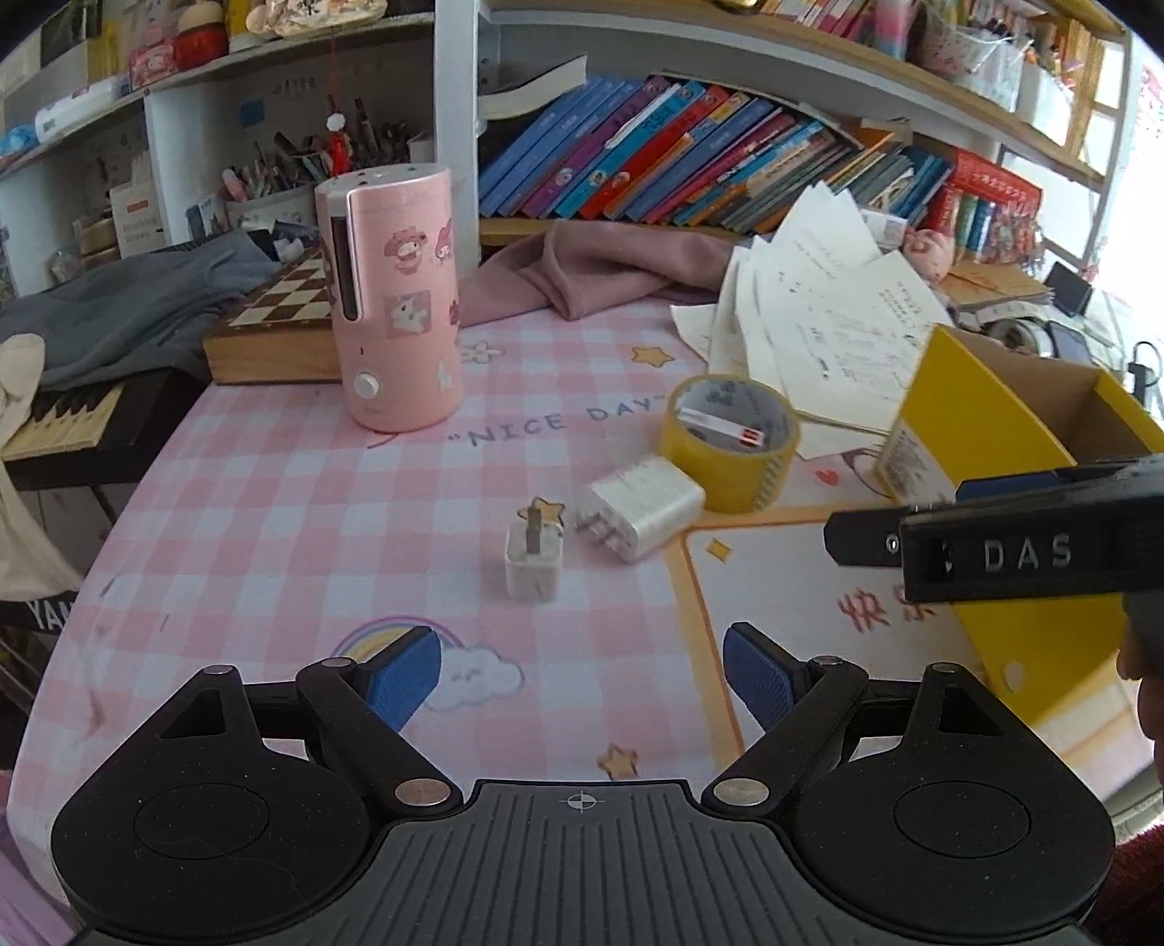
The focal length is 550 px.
1. To pick up the larger white charger at (641, 506), how wide is it across? [m] Leave out the unit.
0.06
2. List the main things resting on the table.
On the table are a pink cylindrical object, two white plug adapters, a roll of tape, a chessboard, loose papers, a folded pinkish cloth and an open box.
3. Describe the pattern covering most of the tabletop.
Pink and white checks
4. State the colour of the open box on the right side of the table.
The open box is yellow on the outside.
